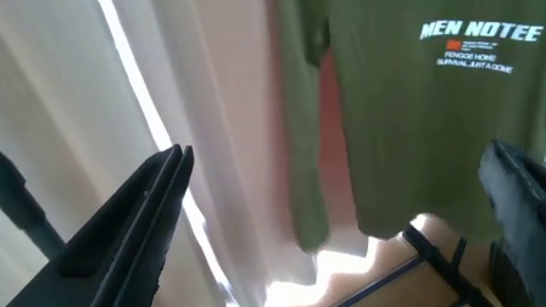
Operator: is point (500, 0) behind point (391, 139) depth-wise
Write 1 for yes and 0 for no.
Robot: 0
Operator: quick check: point (343, 271) or point (534, 65) closer to cam? Use a full sentence.
Robot: Checking point (343, 271) against point (534, 65), the one with less depth is point (534, 65).
Operator: Which is the closer of the two, point (391, 161) or point (533, 76)? Use a full sentence.
Robot: The nearer to the camera, of point (391, 161) and point (533, 76), is point (533, 76).
Operator: Point (391, 139) from point (534, 65), distance? Use a full sentence.
Robot: As the crow flies, point (391, 139) to point (534, 65) is 21.6 cm.
Operator: Compute the depth of point (391, 101) in camera coordinates. Use a full sentence.
Robot: The z-distance from the camera to point (391, 101) is 56.1 cm.
